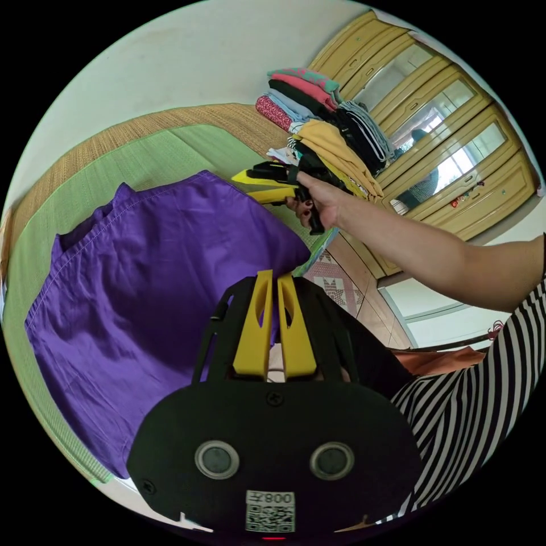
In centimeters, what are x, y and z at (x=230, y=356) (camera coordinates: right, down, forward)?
(-2.1, 3.5, 6.6)

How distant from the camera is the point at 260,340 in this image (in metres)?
0.075

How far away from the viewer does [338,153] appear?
0.435 meters

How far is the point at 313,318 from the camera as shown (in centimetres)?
8.6

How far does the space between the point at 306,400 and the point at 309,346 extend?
29 mm

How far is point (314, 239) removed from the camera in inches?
19.38

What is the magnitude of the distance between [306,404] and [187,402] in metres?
0.043

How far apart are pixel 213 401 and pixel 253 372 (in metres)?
0.022

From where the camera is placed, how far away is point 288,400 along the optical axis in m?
0.046

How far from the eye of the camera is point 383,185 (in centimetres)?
120.0

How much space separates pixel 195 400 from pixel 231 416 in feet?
0.049

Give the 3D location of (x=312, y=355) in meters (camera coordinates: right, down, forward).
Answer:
(0.017, 0.036, 0.068)

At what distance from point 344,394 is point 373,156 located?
1.051 m

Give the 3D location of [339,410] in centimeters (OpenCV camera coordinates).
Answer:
(2.2, 4.6, 4.2)

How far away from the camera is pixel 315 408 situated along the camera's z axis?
4.3 centimetres

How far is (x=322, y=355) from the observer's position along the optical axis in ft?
0.219

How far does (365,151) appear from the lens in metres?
0.621
